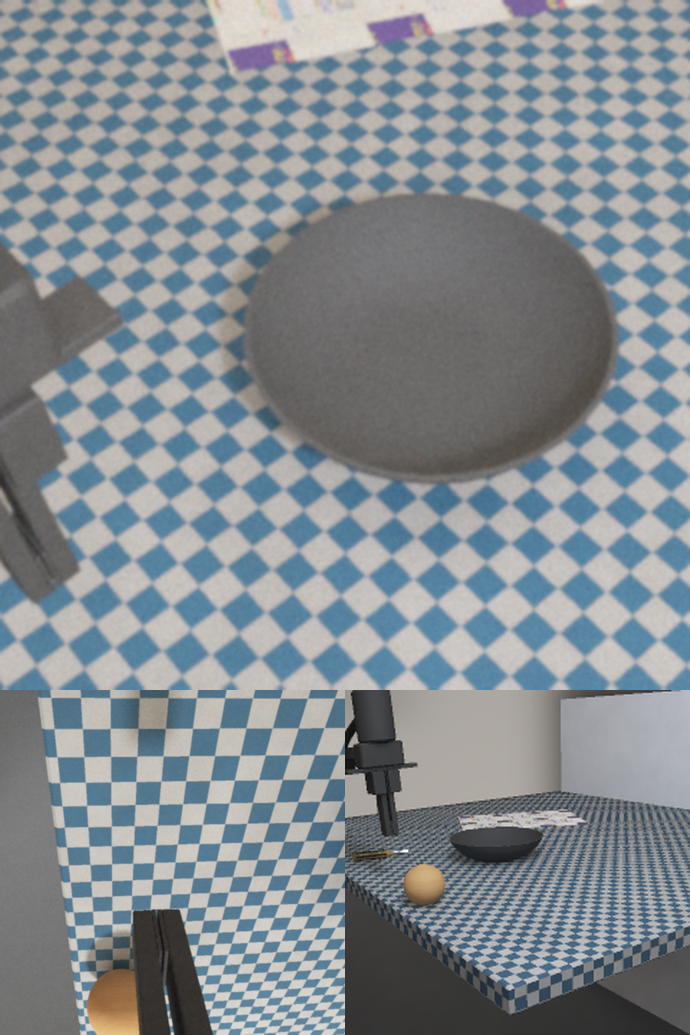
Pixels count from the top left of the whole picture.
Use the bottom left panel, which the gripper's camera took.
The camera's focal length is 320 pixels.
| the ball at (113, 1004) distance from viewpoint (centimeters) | 23.6 |
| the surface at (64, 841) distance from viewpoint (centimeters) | 19.6 |
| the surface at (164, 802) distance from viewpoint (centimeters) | 19.4 |
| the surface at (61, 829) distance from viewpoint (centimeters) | 19.1 |
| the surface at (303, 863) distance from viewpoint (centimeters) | 24.4 |
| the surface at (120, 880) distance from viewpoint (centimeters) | 22.2 |
